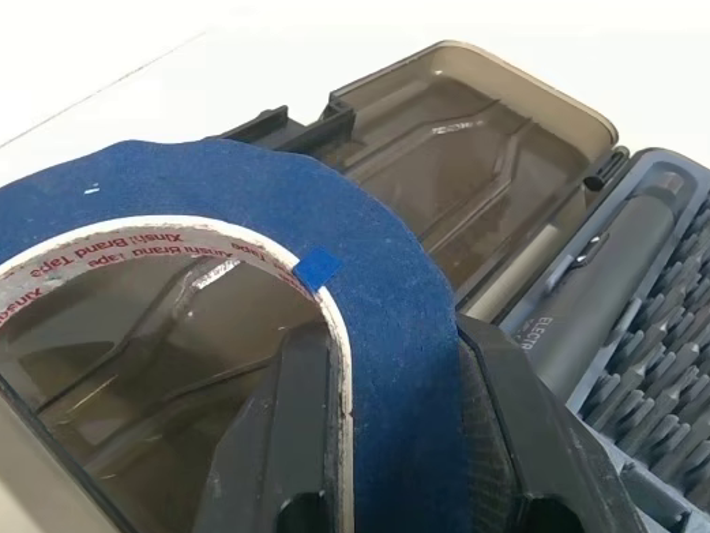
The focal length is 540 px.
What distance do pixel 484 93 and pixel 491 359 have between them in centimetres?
16.6

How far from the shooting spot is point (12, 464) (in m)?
0.099

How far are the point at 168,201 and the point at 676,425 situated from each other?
0.115 m

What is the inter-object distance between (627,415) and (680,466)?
1.4cm

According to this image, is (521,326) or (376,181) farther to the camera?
(376,181)

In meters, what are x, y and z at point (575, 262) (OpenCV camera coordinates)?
(0.059, -0.001, 0.146)

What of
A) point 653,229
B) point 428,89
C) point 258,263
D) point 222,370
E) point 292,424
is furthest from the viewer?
point 428,89

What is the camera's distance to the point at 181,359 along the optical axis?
12.0cm

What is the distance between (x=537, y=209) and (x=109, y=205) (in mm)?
133

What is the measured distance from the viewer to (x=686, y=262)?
15.1 cm

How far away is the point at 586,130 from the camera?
0.210 m

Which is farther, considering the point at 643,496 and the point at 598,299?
the point at 598,299

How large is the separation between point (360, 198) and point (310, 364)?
0.034 meters

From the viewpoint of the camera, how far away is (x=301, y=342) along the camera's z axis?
0.283ft

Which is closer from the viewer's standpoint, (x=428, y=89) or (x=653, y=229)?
(x=653, y=229)

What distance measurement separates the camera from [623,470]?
106 millimetres

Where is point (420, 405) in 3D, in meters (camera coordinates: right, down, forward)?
(0.010, 0.021, 0.080)

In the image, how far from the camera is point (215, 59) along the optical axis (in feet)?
0.660

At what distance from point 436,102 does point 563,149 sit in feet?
0.165

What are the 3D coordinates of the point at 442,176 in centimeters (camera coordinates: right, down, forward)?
(2.9, -3.0, 18.0)

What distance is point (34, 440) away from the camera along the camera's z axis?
102mm

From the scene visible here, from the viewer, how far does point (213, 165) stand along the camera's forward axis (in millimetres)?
100

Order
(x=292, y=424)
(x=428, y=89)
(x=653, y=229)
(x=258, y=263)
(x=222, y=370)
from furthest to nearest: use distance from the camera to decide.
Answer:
(x=428, y=89)
(x=653, y=229)
(x=222, y=370)
(x=258, y=263)
(x=292, y=424)
